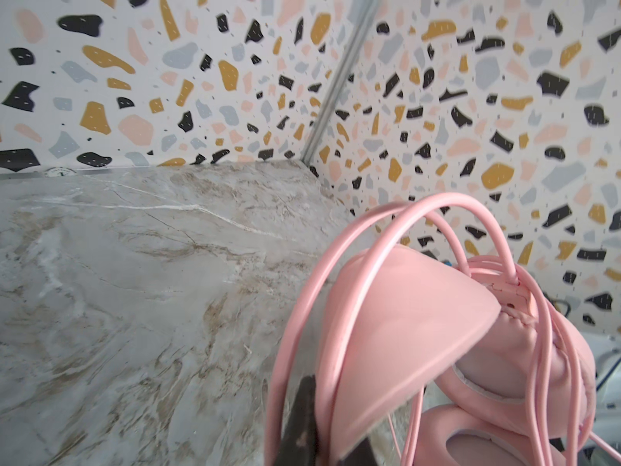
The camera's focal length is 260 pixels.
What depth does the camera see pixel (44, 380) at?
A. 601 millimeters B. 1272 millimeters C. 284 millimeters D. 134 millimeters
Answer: C
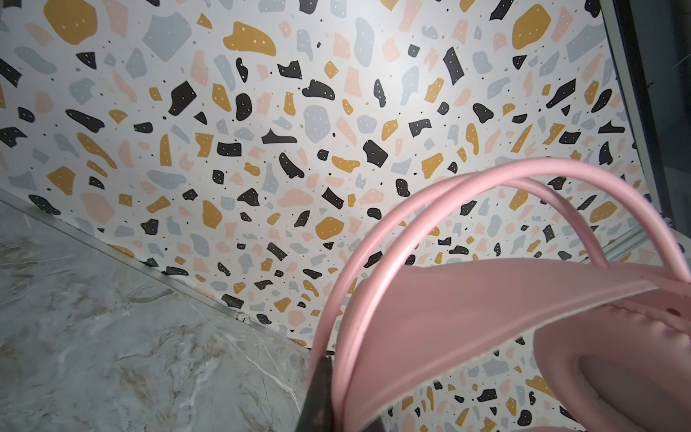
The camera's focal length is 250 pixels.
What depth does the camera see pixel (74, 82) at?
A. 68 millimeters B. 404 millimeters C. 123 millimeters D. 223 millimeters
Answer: B
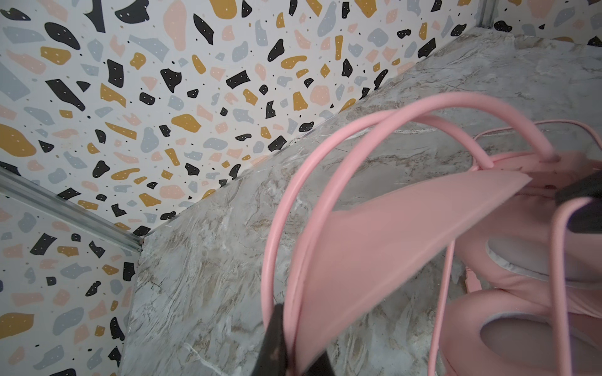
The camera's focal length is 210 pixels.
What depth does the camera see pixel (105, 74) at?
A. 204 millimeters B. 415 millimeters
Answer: B
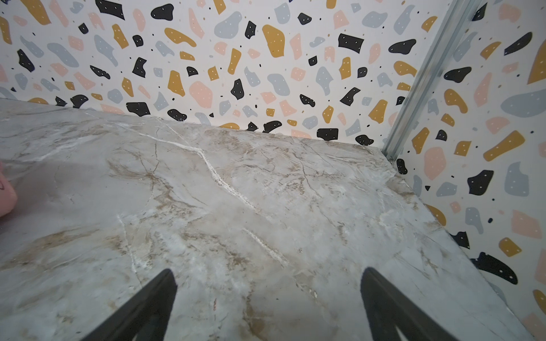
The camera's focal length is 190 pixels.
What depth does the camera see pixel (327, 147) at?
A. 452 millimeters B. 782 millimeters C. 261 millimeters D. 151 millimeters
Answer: A
